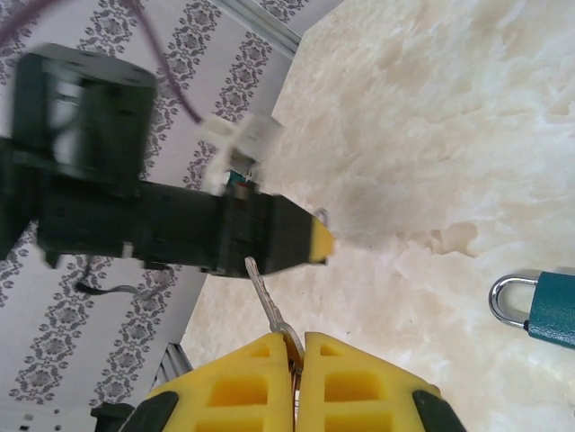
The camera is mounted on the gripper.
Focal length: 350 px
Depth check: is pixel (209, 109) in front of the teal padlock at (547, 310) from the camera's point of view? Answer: No.
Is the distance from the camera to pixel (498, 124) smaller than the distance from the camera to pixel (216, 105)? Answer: Yes.
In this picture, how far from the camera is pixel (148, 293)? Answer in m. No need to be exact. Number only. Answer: 0.72
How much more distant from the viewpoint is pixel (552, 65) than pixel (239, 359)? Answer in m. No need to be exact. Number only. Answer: 0.18
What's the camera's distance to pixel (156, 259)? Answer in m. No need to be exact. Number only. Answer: 0.24
